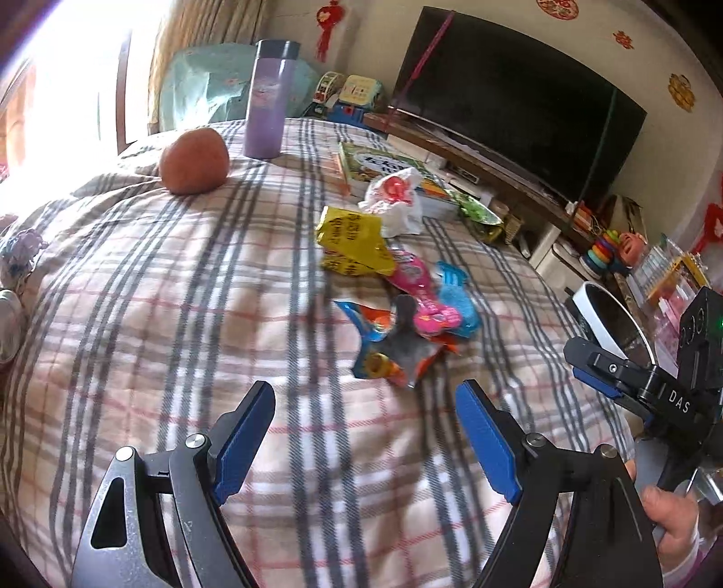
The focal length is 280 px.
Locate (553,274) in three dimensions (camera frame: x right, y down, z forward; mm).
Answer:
(866, -166, 1076)

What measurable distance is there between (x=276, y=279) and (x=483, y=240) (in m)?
0.286

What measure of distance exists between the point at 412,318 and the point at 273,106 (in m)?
0.374

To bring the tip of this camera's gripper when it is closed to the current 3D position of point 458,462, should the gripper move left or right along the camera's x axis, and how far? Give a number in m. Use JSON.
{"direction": "right", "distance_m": 0.058}

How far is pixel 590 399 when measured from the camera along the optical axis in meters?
0.214

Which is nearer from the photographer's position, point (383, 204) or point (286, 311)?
point (286, 311)

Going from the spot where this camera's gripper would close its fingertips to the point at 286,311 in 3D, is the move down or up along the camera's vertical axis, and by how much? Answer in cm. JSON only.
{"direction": "up", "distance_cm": 3.4}

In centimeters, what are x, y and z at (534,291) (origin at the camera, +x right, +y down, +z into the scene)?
(21.5, -2.5, 31.1)

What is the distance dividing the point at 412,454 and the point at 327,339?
94mm

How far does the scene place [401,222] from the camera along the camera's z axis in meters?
0.278

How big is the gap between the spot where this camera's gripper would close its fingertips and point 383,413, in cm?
4.2

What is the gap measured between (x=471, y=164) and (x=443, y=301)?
114.4cm

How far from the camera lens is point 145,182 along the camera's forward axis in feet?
0.817

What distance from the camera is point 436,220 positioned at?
14.47 inches

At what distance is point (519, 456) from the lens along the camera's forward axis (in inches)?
2.42

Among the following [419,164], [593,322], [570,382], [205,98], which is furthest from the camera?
[205,98]

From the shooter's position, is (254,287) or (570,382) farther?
(570,382)

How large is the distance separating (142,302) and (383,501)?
20.6 cm

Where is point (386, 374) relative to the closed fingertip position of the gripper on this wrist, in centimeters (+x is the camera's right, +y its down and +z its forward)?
(1.1, 0.1, 2.3)

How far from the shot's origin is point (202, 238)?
21.5cm

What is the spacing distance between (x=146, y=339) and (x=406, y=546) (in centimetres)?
20.2

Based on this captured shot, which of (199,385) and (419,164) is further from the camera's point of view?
(419,164)

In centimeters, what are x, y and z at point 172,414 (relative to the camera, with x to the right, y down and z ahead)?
(-11.1, 6.0, 12.3)

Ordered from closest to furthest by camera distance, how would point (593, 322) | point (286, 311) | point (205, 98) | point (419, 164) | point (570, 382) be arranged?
point (286, 311) < point (570, 382) < point (593, 322) < point (419, 164) < point (205, 98)

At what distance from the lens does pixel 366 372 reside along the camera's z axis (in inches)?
6.01

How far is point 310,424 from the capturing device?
14.6cm

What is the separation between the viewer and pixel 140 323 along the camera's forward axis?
0.145 metres
